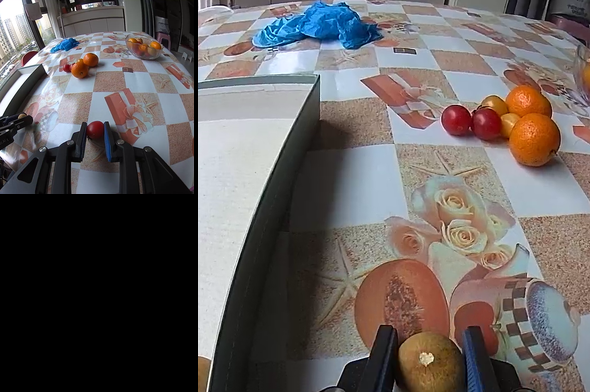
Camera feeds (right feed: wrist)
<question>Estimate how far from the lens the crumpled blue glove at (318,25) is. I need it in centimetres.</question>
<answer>About 34.6 centimetres from the camera.</answer>
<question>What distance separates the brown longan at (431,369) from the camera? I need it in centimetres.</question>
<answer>Depth: 9.0 centimetres.</answer>
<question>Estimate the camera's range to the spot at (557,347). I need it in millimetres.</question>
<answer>Approximately 120 millimetres.</answer>
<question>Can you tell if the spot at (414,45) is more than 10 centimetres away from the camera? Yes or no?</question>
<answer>Yes</answer>
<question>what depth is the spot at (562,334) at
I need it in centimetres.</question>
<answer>It's roughly 12.4 centimetres from the lens.</answer>
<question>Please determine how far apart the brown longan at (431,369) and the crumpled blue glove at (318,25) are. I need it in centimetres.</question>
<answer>roughly 38.3 centimetres</answer>
